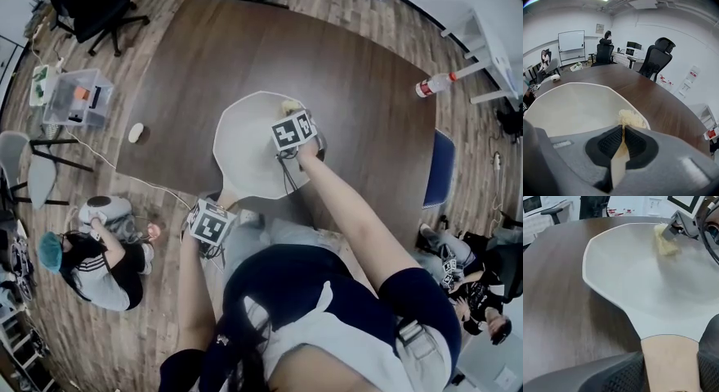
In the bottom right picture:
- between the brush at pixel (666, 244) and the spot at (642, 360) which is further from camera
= brush at pixel (666, 244)
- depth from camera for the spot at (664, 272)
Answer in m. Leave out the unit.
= 0.282
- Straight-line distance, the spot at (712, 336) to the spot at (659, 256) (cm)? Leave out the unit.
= 25.9
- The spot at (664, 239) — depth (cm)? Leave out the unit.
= 28.1
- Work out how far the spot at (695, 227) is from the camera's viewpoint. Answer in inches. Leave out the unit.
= 6.0
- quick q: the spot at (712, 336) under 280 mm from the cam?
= Yes.
